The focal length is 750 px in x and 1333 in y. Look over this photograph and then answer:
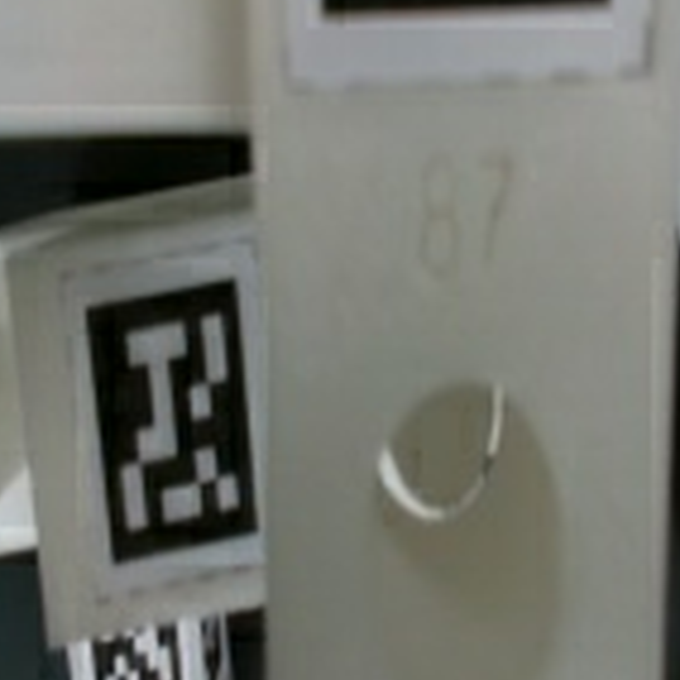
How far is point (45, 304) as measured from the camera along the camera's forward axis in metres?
0.10

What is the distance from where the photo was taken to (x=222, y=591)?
0.10m

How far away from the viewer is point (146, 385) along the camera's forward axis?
10.2 centimetres

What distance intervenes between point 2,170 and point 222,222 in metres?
0.12

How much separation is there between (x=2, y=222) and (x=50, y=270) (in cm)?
11.0

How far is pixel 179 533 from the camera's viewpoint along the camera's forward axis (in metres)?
0.10

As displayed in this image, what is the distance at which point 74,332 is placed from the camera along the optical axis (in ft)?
0.33

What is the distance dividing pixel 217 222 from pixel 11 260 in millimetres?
27

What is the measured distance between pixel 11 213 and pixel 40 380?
108 millimetres

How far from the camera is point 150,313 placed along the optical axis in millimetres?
101

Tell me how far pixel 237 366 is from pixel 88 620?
0.096 feet

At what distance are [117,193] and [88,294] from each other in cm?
10.1

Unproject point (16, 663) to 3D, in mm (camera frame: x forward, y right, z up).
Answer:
(211, -88, -50)

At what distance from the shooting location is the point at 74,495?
4.09 inches

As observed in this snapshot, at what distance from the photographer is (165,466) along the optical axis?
0.10m

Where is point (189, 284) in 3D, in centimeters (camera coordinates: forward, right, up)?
(10.0, -2.0, 0.4)

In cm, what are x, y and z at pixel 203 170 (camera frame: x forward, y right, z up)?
(19.7, -3.5, 2.4)

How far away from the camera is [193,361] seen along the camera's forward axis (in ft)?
0.33
